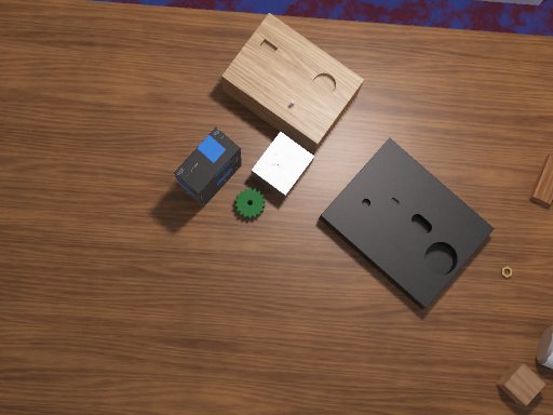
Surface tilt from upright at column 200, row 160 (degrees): 90
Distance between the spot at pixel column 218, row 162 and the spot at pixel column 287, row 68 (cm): 16.1
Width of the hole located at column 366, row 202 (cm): 1.1
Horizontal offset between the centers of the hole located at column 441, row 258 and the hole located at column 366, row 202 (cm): 11.9
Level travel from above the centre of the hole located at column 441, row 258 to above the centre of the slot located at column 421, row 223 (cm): 5.1
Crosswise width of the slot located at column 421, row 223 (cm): 1.6
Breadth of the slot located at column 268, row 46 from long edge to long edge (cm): 1.1
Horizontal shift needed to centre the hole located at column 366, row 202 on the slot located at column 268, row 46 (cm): 23.1
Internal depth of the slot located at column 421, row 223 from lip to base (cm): 2.4
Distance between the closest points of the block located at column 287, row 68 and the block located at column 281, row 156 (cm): 0.9
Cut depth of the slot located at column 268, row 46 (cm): 1.0
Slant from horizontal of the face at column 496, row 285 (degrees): 0
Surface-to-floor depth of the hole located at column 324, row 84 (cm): 1.0
